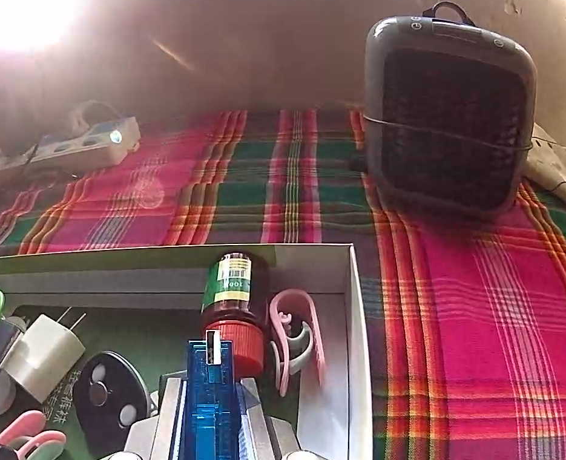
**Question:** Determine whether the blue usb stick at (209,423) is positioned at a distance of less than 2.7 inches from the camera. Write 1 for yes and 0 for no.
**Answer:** 0

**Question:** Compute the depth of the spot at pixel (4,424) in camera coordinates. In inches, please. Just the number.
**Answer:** 5.2

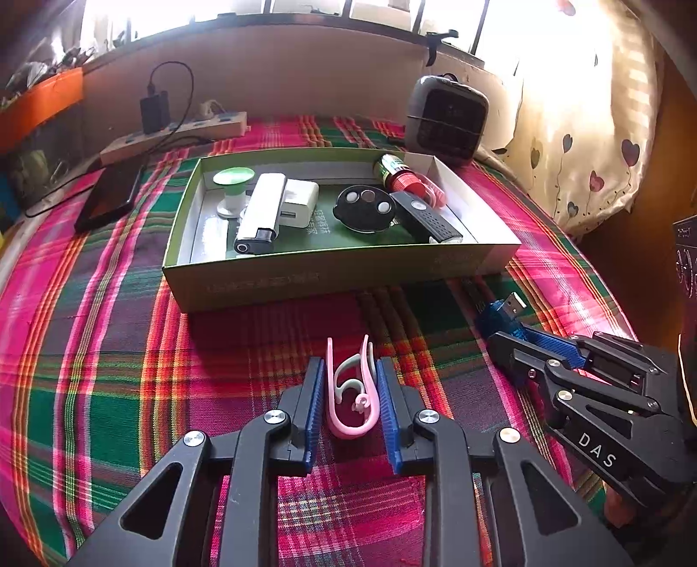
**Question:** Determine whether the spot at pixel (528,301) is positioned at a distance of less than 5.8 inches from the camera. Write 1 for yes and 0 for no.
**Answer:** 0

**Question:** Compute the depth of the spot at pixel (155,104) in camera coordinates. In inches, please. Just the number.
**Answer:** 9.6

